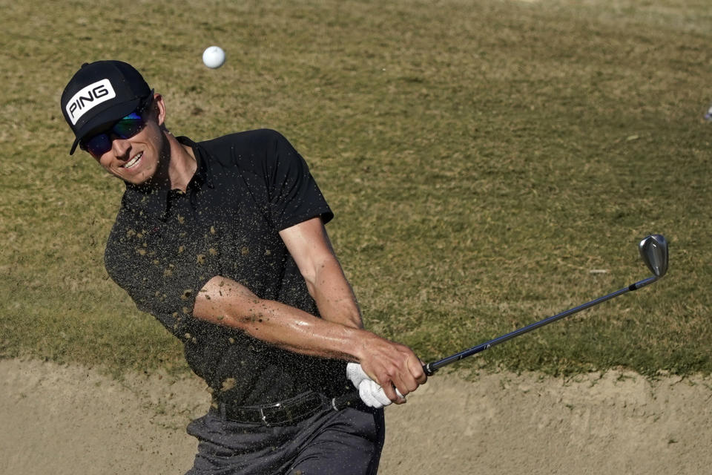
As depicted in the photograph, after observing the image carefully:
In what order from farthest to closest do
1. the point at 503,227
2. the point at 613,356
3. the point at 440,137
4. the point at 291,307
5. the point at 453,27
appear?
1. the point at 453,27
2. the point at 440,137
3. the point at 503,227
4. the point at 613,356
5. the point at 291,307

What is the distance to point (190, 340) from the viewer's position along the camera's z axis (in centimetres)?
794

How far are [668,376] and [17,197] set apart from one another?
7.21m

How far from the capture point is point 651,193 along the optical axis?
18.5 metres

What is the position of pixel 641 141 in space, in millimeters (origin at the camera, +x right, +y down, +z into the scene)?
(3280, -1105, 20703)

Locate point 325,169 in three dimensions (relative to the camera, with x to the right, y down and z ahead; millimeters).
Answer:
(-319, -703, 18656)

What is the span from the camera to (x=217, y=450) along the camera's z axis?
813 cm

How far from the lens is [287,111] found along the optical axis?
20797mm

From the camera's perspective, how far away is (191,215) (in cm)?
787

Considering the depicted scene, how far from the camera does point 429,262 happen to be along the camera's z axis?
15.9 meters

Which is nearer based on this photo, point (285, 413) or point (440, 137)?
point (285, 413)

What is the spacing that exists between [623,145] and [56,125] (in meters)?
6.35

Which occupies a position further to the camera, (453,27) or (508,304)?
(453,27)

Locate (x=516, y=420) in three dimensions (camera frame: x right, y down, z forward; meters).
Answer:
(1.11, 1.27, 12.46)

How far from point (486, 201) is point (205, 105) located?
14.0 ft

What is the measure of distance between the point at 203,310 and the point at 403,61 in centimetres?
1633

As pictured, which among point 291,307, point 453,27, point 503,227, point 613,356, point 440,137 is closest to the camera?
point 291,307

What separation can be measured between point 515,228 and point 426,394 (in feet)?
14.1

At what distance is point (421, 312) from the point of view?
14398mm

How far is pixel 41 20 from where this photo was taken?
23.6 metres

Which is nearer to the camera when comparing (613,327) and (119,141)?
(119,141)

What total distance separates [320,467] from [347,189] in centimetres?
1058

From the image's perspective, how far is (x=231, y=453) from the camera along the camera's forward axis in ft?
26.6
